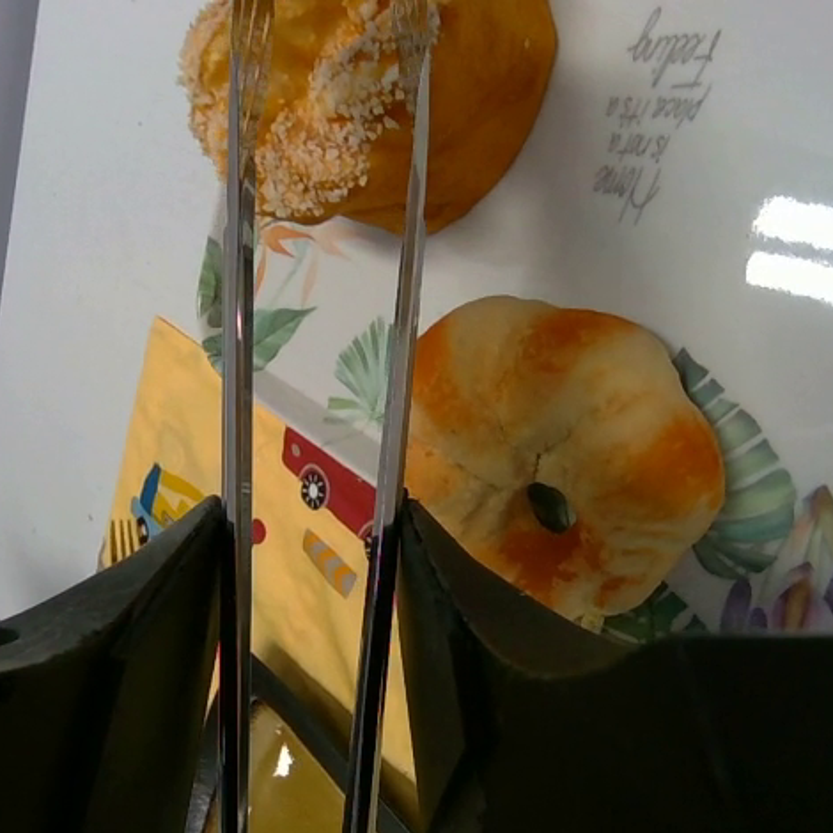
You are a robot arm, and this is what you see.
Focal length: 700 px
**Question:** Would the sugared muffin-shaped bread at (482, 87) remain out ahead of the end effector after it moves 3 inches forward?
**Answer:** yep

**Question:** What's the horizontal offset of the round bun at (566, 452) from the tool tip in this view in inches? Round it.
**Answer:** right: 3 inches

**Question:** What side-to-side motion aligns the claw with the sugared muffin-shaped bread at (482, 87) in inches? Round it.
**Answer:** right: 2 inches

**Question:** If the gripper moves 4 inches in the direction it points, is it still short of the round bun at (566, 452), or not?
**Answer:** nope

